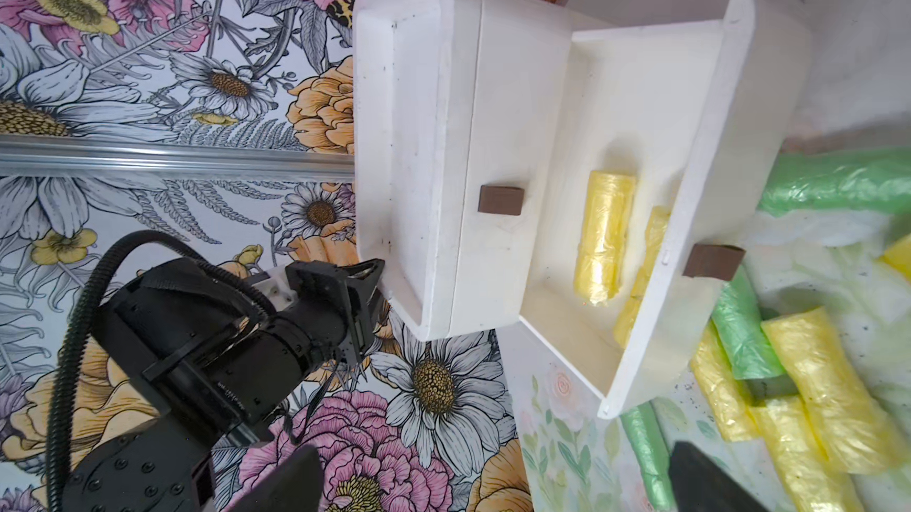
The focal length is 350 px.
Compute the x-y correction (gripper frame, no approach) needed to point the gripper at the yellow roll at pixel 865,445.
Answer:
right 241 mm and down 117 mm
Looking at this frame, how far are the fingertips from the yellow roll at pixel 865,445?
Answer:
approx 284 mm
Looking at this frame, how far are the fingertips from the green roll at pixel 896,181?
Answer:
approx 278 mm
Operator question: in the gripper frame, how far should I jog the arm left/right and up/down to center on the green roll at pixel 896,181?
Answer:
right 235 mm and up 33 mm
